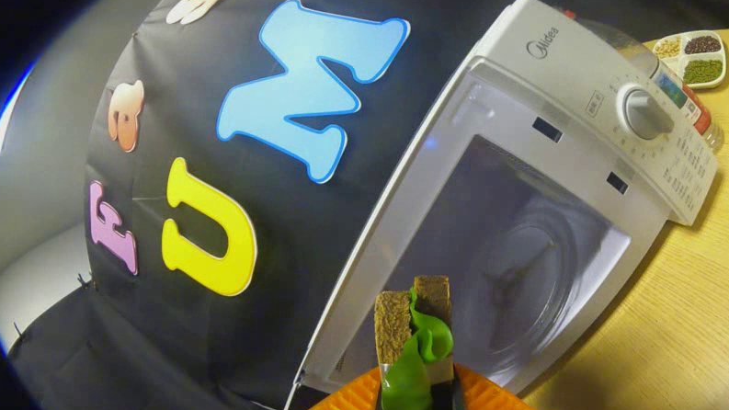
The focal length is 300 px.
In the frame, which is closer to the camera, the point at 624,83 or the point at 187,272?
the point at 624,83

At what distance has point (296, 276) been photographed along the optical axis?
60.5 cm

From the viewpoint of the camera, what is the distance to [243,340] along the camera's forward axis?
2.241 feet

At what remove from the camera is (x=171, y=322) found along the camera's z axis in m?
0.730

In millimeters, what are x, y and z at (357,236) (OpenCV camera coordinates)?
(-14, 67, 557)

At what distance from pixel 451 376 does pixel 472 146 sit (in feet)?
0.509

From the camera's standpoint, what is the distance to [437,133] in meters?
0.175

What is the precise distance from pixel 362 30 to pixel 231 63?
0.282m

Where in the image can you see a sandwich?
(412, 338)

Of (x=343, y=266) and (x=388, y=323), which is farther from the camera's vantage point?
(x=343, y=266)

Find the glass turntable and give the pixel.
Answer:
[531,274]

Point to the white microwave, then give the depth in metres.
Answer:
(559, 145), 0.165 metres

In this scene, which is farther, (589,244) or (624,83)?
(589,244)

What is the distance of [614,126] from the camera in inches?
5.19

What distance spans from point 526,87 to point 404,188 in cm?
10.4

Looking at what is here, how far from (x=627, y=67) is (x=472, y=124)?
0.121m

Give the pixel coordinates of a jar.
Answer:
(697, 113)

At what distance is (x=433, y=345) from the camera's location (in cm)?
10.6

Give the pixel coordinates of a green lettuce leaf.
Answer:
(410,398)

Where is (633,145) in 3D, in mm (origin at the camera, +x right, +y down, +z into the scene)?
(166, -54, 132)

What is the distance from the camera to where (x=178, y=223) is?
0.651 metres

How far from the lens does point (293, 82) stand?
505 millimetres
